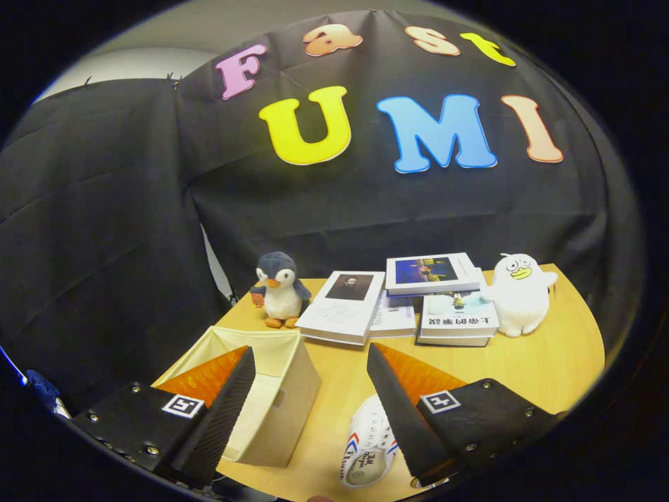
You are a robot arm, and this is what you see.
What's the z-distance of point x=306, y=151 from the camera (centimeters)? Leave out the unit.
75.7
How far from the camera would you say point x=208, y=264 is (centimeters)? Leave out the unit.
106.6
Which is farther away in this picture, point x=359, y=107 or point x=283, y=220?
point x=283, y=220
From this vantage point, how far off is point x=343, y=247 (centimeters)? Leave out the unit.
89.3
